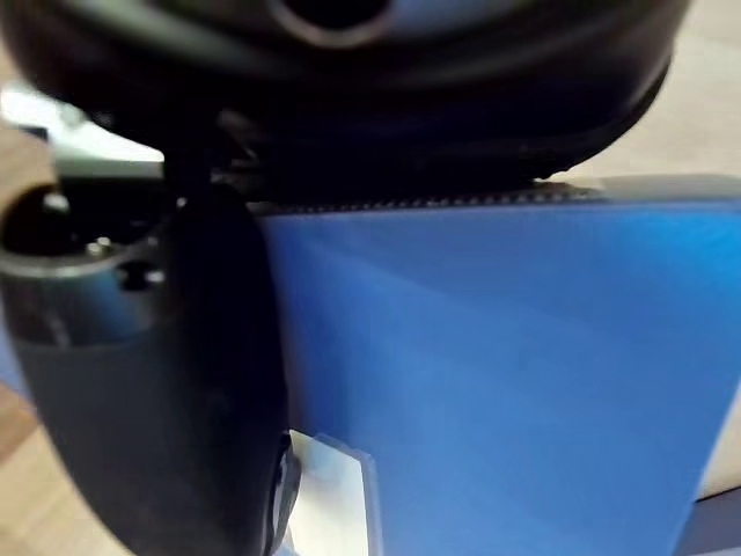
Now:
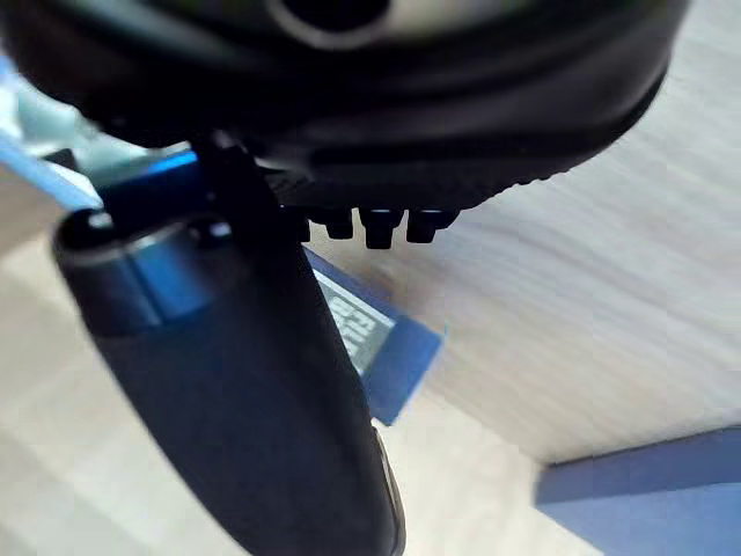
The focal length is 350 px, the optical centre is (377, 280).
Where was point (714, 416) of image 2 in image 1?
out of view
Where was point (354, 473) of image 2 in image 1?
on the gripper
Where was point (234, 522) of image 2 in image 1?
on the gripper
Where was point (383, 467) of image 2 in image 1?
on the gripper
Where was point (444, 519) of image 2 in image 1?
out of view
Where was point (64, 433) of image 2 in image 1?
out of view
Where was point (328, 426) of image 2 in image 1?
on the gripper
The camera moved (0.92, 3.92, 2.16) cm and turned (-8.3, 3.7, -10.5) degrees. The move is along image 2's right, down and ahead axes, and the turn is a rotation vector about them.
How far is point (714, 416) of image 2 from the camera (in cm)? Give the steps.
Same point in image 1: out of view, so can't triangulate
Estimated depth: about 23.2 cm
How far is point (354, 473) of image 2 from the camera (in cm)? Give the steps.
Same point in image 1: it moves with the camera, so can't triangulate
Estimated depth: about 6.9 cm
